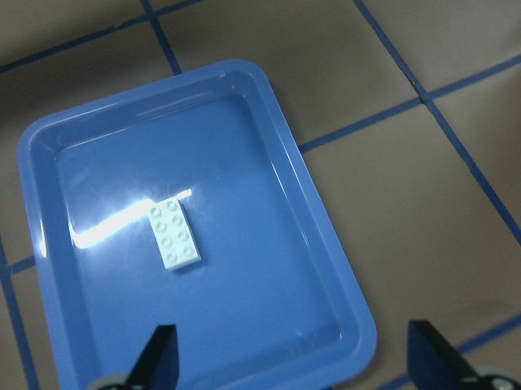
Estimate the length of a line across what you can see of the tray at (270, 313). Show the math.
Actual size ≈ 26.2 cm
Edge pixels: (42, 296), (323, 209)
Size in the image = sqrt((323 - 42)^2 + (296 - 209)^2) = 294 px
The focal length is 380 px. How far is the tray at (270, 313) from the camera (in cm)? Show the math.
Distance = focal length * actual size / size in the image = 380 * 26.2 / 294 = 33.9 cm
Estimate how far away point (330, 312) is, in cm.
35.2
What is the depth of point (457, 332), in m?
0.34
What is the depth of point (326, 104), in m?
0.42
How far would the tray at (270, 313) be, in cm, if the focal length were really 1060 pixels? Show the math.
Distance = focal length * actual size / size in the image = 1060 * 26.2 / 294 = 94.5 cm
